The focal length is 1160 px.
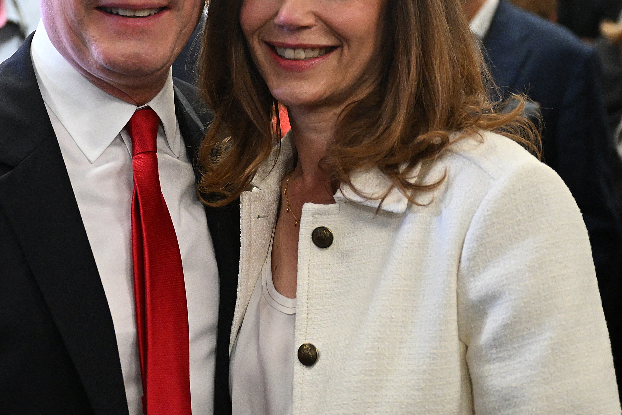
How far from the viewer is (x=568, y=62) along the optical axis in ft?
9.53

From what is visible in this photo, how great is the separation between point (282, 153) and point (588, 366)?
54cm

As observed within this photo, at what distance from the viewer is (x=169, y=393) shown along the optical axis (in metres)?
1.48

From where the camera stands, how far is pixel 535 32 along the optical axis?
2.97 metres

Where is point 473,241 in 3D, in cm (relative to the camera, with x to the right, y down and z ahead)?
(19, 4, 143)

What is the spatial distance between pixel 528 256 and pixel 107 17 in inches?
24.0

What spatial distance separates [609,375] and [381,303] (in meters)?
0.28

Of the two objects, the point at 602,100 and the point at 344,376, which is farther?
the point at 602,100

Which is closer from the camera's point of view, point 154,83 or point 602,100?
point 154,83

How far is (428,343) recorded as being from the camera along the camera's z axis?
4.73 ft

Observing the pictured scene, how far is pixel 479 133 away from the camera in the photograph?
154cm

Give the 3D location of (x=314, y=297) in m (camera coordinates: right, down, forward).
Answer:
(0.00, 0.11, 1.49)

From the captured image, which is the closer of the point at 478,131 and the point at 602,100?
the point at 478,131

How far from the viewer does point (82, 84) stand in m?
1.55

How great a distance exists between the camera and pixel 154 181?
155 cm

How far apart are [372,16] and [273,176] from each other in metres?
0.27

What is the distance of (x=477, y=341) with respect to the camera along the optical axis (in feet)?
4.71

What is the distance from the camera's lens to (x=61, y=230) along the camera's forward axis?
1451 millimetres

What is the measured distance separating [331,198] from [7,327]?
472 mm

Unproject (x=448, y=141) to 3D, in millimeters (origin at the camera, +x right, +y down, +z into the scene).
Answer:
(177, -86, 1532)

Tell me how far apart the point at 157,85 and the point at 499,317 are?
562mm
